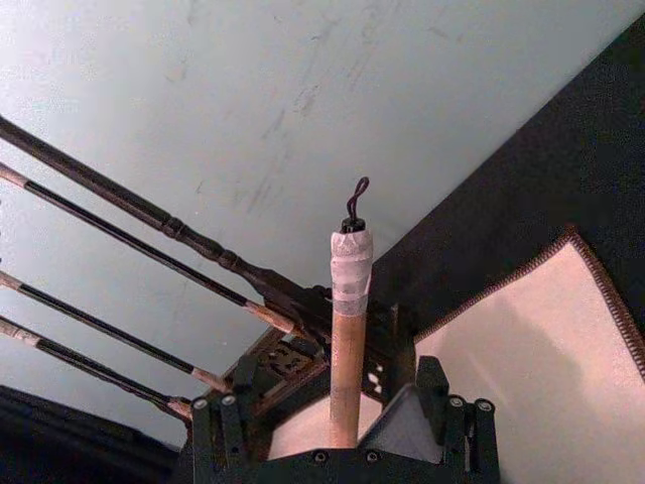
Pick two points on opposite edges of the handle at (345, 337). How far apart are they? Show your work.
Actual span ≈ 1.3 cm
Endpoints: (332, 337), (365, 338)
Apparent span = √((365 − 332)² + (338 − 337)²) = 33 px
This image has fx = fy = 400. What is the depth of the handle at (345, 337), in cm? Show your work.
Depth = focal length × actual span ÷ apparent span = 400 × 1.3 ÷ 33 = 15.8 cm
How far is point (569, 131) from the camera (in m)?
0.283
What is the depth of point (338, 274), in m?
0.143
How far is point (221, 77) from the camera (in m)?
0.366
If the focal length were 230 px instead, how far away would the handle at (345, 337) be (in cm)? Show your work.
Depth = focal length × actual span ÷ apparent span = 230 × 1.3 ÷ 33 = 9.1 cm
